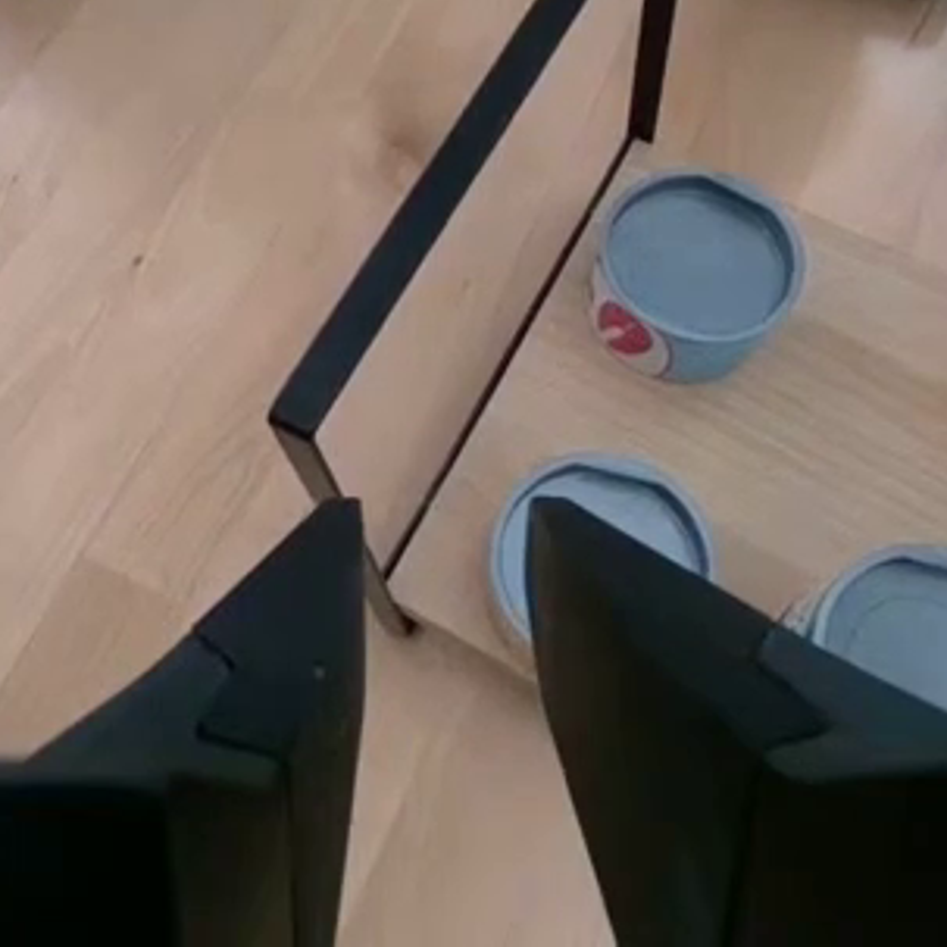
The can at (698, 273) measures 63 mm across.
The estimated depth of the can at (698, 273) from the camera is 326 mm.
